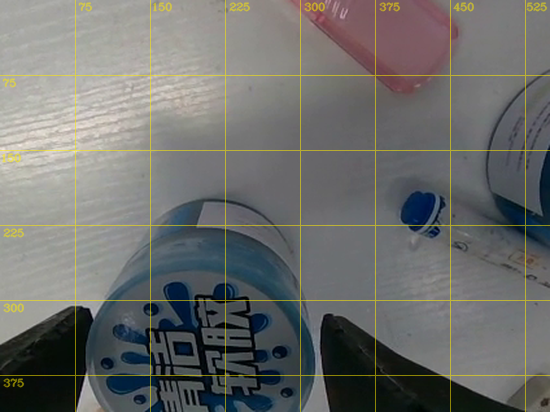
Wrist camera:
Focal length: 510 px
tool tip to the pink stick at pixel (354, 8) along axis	8.3 cm
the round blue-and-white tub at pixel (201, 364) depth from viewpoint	13.8 cm
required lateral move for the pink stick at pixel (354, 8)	right
